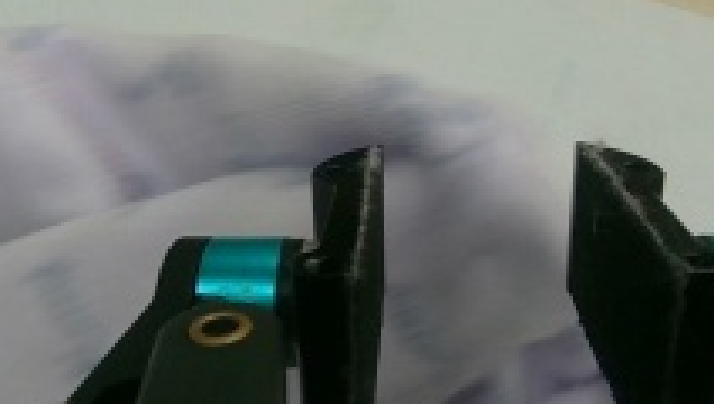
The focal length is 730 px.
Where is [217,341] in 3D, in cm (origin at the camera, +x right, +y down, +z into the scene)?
(-1.3, 1.3, 6.8)

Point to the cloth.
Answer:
(75, 163)

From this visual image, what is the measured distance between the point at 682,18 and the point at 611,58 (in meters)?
0.042

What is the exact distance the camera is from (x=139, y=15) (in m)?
0.268

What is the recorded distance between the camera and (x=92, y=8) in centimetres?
27.1

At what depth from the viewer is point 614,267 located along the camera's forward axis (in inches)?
3.61

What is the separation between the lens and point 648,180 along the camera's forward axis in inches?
3.70

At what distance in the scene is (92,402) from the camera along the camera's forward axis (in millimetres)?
70

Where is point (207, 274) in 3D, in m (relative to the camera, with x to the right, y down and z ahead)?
(-0.016, 0.008, 0.080)

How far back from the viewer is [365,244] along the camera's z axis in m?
0.084

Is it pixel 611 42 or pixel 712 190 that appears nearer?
pixel 712 190

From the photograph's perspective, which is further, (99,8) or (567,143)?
(99,8)

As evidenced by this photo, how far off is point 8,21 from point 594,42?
21.1cm

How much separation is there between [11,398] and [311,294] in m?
0.124

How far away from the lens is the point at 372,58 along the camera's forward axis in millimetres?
256

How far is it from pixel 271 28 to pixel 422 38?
0.180ft

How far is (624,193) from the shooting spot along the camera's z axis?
0.090 metres
